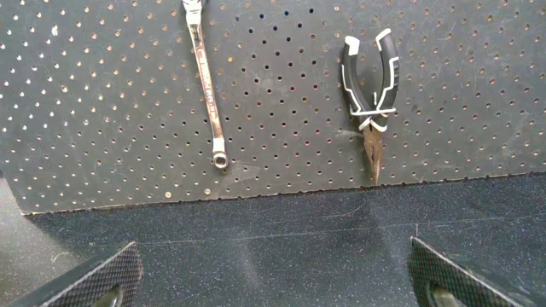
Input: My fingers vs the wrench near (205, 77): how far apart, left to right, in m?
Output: Estimate: 0.081m to the left.
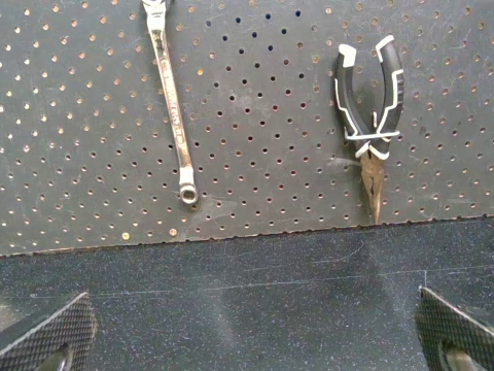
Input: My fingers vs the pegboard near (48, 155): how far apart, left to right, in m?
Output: Estimate: 0.212m to the left.
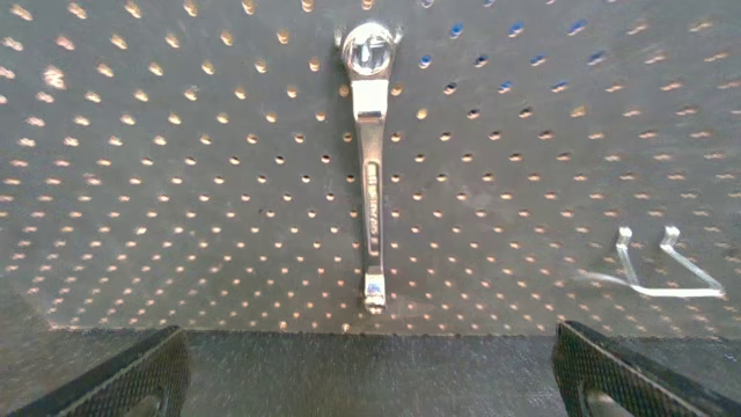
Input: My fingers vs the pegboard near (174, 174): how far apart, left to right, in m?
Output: Estimate: 0.120m to the left.
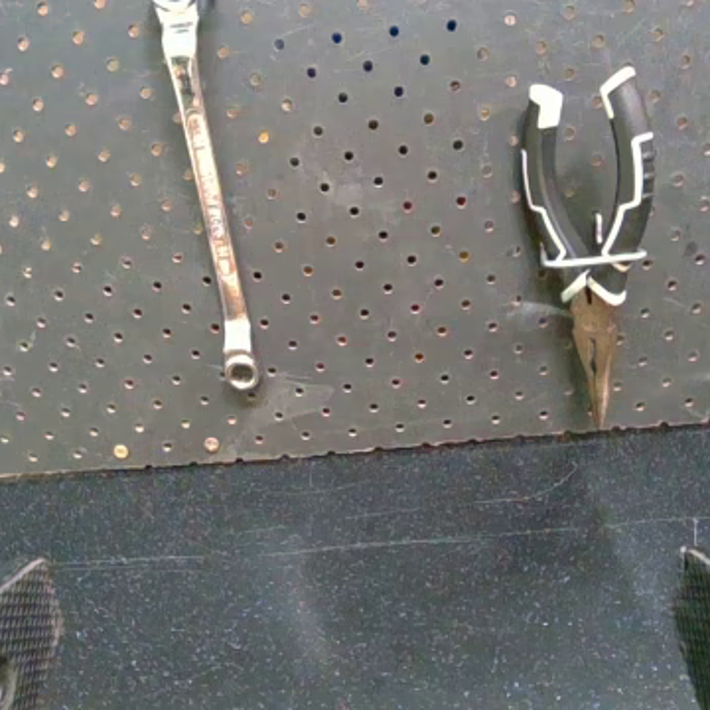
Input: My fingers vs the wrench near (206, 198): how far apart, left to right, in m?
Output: Estimate: 0.082m to the left.
